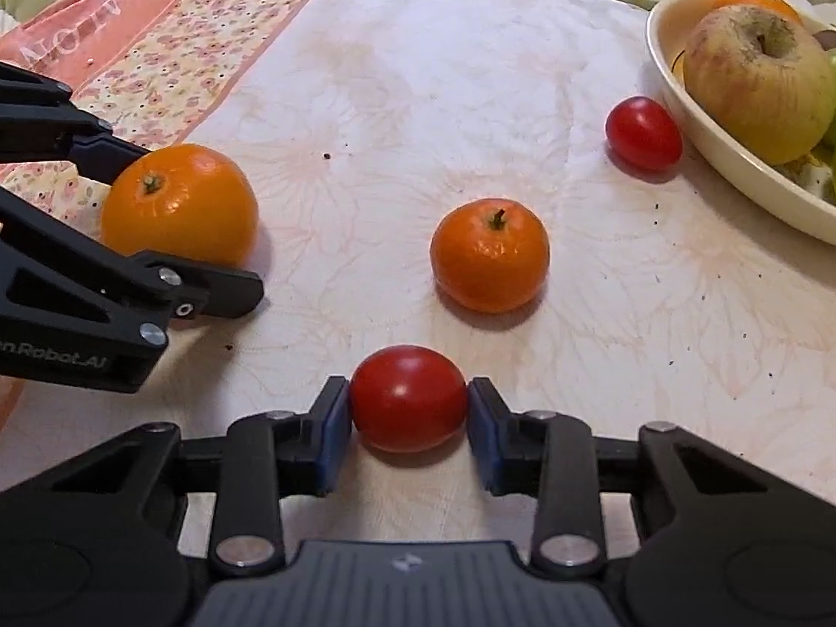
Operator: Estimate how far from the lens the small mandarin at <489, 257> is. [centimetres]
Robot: 17.0 centimetres
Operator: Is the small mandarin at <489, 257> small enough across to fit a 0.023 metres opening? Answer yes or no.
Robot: no
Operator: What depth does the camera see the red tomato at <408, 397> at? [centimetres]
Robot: 13.1 centimetres
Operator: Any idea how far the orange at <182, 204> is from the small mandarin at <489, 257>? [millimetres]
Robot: 99 millimetres
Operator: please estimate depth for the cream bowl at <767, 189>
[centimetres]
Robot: 18.3 centimetres
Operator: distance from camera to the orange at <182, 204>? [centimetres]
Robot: 16.7 centimetres
